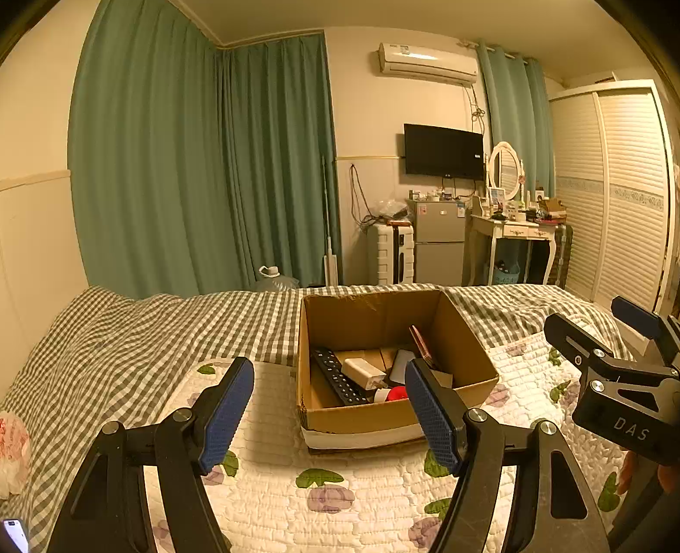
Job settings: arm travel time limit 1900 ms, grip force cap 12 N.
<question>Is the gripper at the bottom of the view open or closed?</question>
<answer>Open</answer>
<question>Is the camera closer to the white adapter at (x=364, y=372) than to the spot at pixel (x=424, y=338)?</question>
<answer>yes</answer>
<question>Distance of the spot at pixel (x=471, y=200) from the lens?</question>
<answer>2090 mm from the camera.</answer>
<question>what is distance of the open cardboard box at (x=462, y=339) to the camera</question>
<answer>Roughly 334 mm from the viewpoint.</answer>
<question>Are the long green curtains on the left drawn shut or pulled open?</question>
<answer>Drawn shut</answer>
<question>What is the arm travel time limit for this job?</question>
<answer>1900 ms</answer>
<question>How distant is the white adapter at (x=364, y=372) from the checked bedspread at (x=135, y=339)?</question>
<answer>Just about 455 mm.</answer>
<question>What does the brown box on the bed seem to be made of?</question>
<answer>Cardboard</answer>
